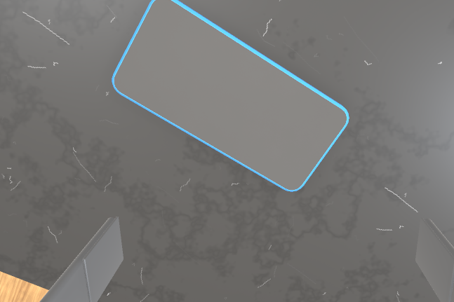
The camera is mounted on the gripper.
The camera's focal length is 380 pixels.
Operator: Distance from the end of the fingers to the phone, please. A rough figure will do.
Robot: 14 cm
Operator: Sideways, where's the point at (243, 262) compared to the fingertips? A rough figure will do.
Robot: left by 2 cm
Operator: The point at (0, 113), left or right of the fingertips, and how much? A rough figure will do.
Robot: left by 20 cm
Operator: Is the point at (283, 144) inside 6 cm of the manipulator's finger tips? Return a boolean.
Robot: false
